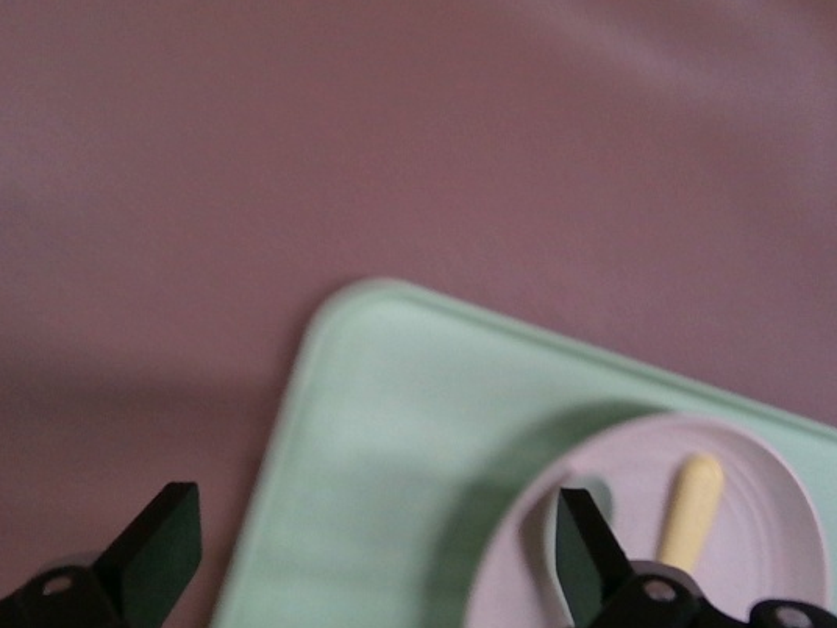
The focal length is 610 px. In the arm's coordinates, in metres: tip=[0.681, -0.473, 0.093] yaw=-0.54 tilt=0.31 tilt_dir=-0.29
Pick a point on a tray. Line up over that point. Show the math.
Tray: pixel (428, 403)
Spot straight below the gripper: (328, 441)
Error right in the image ≈ 0.044 m
Error up in the image ≈ 0.012 m
Image right, in the arm's axes = (cos(yaw), sin(yaw)) = (cos(-0.54), sin(-0.54)) = (0.858, -0.514)
Image up, in the arm's axes = (-sin(yaw), cos(yaw)) = (0.514, 0.858)
Move = error right · image right + error up · image up = 0.044 · (0.858, -0.514) + 0.012 · (0.514, 0.858) = (0.044, -0.012) m
New position = tip + move = (0.681, -0.473) + (0.044, -0.012) = (0.725, -0.485) m
Distance to move = √(0.044² + (-0.012)²) = 0.046 m
Lined up before the move (within 0.02 m)? 0.046 ≥ 0.02, so no
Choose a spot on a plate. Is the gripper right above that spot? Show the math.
Plate: pixel (764, 550)
Spot straight below the gripper: (328, 441)
Error right in the image ≈ 0.209 m
Error up in the image ≈ -0.071 m
Image right, in the arm's axes = (cos(yaw), sin(yaw)) = (cos(-0.54), sin(-0.54)) = (0.858, -0.514)
Image up, in the arm's axes = (-sin(yaw), cos(yaw)) = (0.514, 0.858)
Move = error right · image right + error up · image up = 0.209 · (0.858, -0.514) + (-0.071) · (0.514, 0.858) = (0.143, -0.168) m
New position = tip + move = (0.681, -0.473) + (0.143, -0.168) = (0.824, -0.641) m
Distance to move = √(0.143² + (-0.168)²) = 0.221 m
Lined up (within 0.02 m)? 0.221 ≥ 0.02, so no
